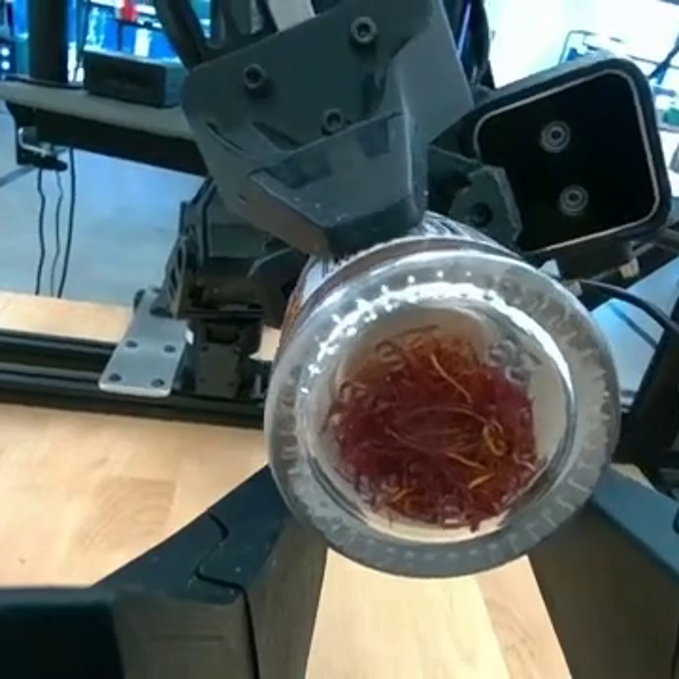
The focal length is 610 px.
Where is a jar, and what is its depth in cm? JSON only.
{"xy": [427, 302], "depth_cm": 6.9}
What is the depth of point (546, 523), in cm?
7.3
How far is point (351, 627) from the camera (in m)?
0.322
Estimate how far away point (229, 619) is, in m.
0.054
